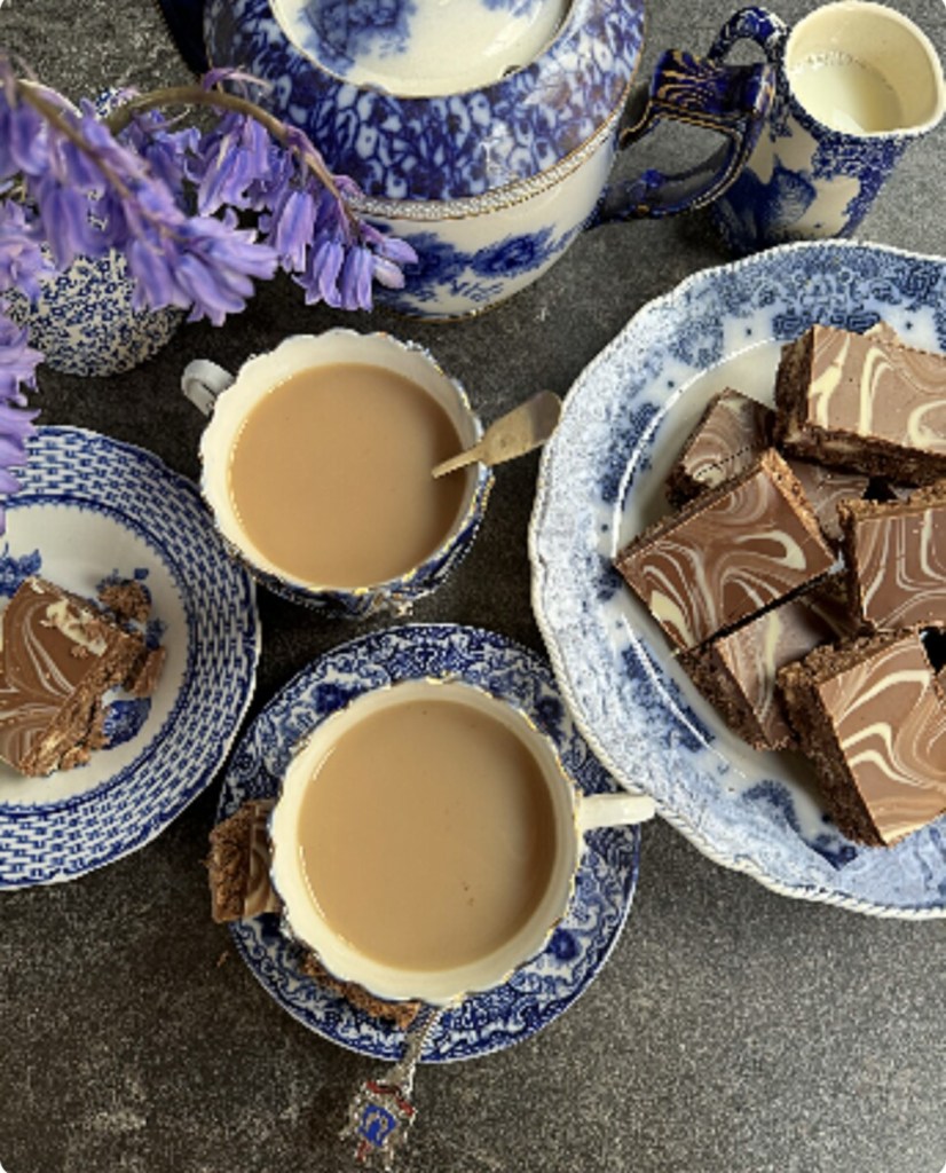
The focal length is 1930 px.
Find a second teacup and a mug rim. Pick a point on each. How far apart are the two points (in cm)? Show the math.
Second teacup: pixel (432, 840), depth ≈ 55.9 cm
Mug rim: pixel (396, 975), depth ≈ 55.4 cm
Gap in the image plane ≈ 3.9 cm
Depth gap = 55.9 − 55.4 = 0.5 cm
Total distance = √(gap in the image plane² + depth gap²) = √(3.9² + 0.5²) = 3.9 cm
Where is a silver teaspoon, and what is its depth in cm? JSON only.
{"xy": [511, 434], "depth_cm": 54.8}
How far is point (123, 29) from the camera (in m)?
0.657
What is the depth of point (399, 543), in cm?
56.9
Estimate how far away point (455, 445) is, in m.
0.574
